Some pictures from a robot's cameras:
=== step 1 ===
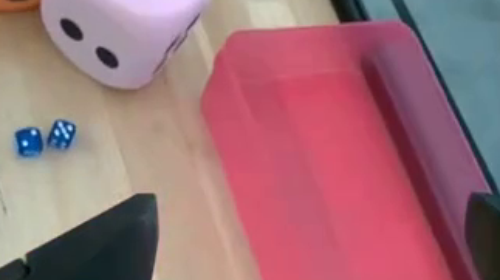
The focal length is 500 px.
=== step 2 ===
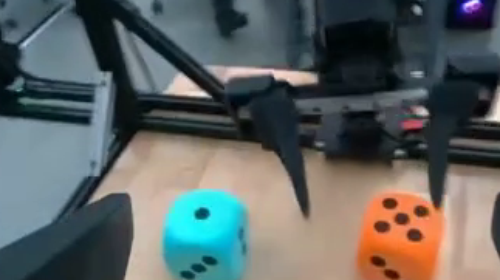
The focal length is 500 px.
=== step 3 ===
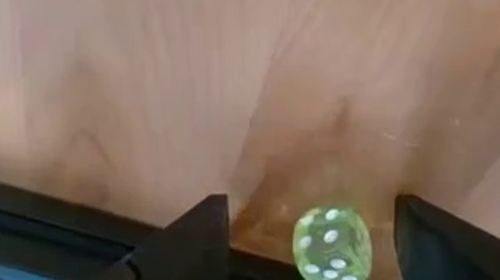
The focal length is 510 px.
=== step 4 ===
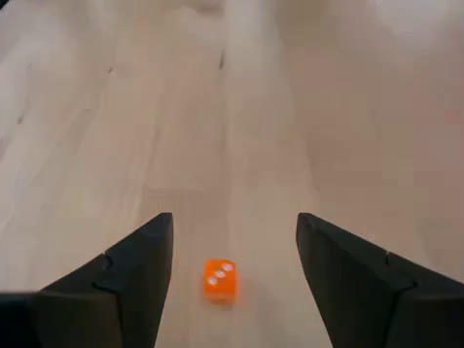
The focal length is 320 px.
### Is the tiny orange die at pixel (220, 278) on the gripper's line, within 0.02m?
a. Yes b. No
b. No

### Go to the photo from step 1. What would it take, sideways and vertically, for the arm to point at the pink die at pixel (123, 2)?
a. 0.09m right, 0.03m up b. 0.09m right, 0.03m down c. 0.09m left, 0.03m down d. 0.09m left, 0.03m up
d. 0.09m left, 0.03m up

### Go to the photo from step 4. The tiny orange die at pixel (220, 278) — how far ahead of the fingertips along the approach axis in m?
0.02m

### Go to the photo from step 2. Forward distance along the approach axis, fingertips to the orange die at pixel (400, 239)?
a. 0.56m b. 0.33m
b. 0.33m

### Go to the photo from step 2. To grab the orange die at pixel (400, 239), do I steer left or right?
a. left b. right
b. right

